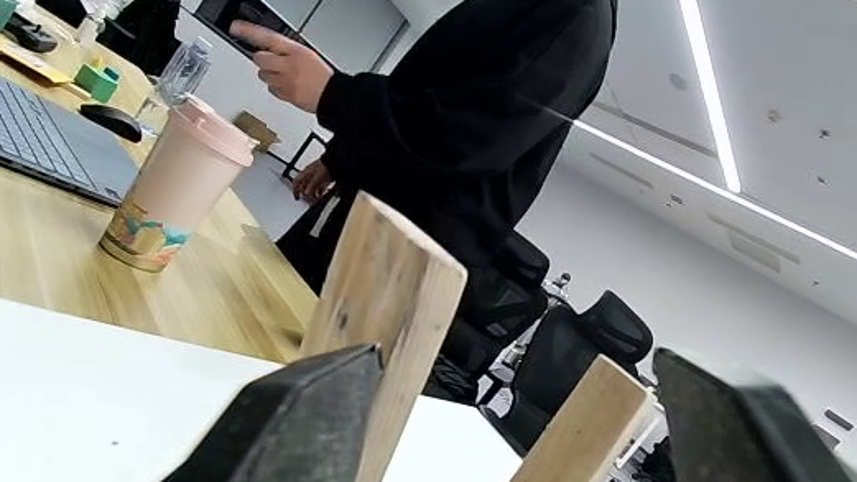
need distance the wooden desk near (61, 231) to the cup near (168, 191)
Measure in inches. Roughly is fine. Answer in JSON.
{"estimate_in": 4}
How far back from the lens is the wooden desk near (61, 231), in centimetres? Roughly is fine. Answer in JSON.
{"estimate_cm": 52}
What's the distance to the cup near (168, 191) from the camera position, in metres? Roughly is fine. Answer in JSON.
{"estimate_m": 0.54}
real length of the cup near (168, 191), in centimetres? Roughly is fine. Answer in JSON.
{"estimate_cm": 19}
